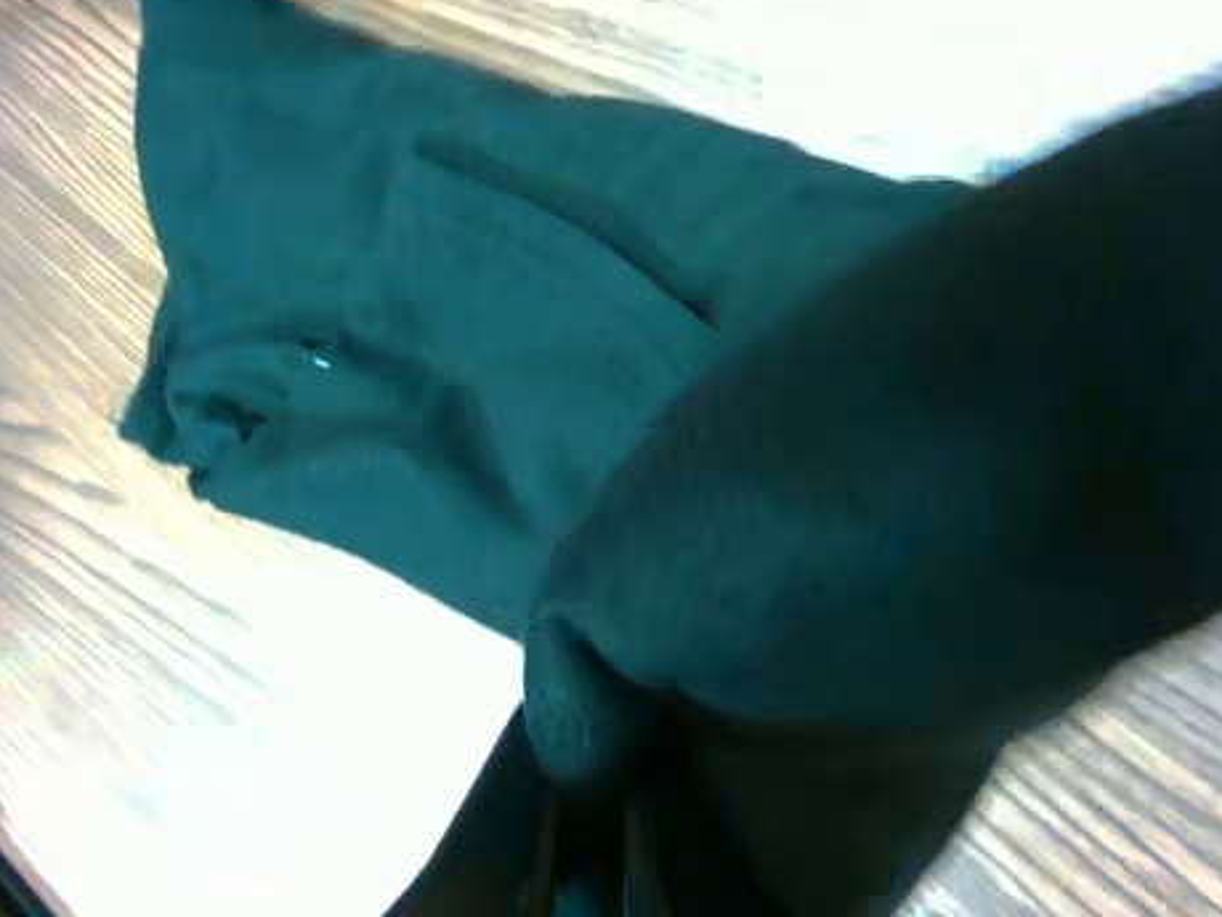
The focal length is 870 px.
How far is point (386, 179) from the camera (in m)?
0.265
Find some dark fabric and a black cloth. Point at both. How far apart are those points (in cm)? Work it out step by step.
Dark fabric: pixel (500, 243), depth ≈ 24.8 cm
Black cloth: pixel (1186, 386), depth ≈ 18.1 cm
Difference across the image ≈ 15.8 cm
Depth difference = 24.8 - 18.1 = 6.7 cm
Total distance = sqrt(difference across the image^2 + depth difference^2) = sqrt(15.8^2 + 6.7^2) = 17.2 cm
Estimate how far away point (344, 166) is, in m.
0.272
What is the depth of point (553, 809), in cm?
7.3
